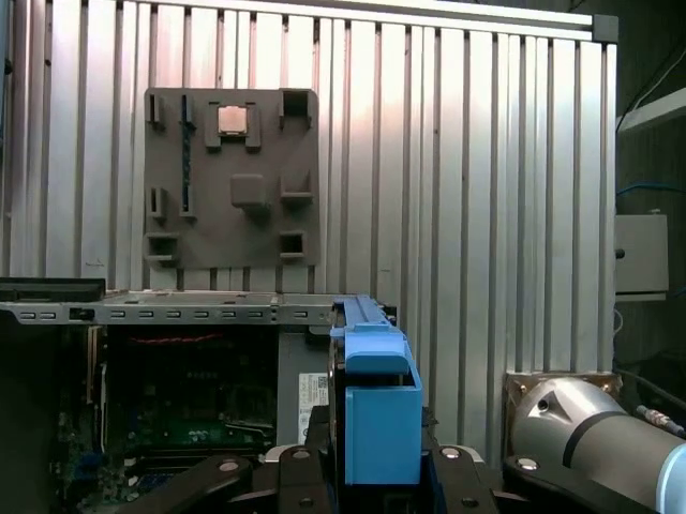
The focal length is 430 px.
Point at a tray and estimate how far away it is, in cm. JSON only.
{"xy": [215, 242], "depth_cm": 51.6}
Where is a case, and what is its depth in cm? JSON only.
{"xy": [65, 314], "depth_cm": 33.8}
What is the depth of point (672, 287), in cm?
149.8
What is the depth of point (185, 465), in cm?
48.2
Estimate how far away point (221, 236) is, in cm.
51.7
